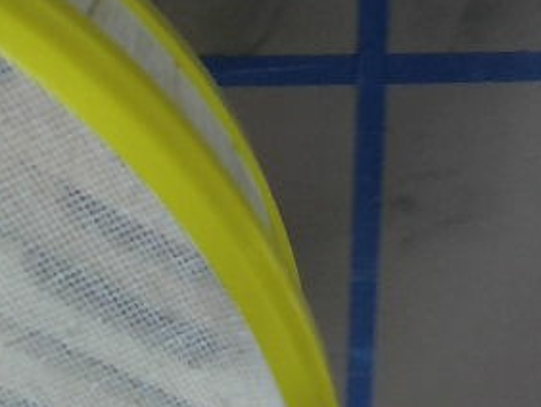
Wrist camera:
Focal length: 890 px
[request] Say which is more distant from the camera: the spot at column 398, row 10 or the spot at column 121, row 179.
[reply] spot at column 398, row 10
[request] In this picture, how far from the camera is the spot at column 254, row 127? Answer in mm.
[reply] 288
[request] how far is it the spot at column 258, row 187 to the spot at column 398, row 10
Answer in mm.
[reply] 152
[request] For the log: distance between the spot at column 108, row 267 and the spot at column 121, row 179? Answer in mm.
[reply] 17
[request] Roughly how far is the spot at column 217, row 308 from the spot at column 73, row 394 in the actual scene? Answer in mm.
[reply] 33
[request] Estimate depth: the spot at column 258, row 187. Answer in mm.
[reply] 145
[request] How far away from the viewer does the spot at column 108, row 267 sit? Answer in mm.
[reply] 155
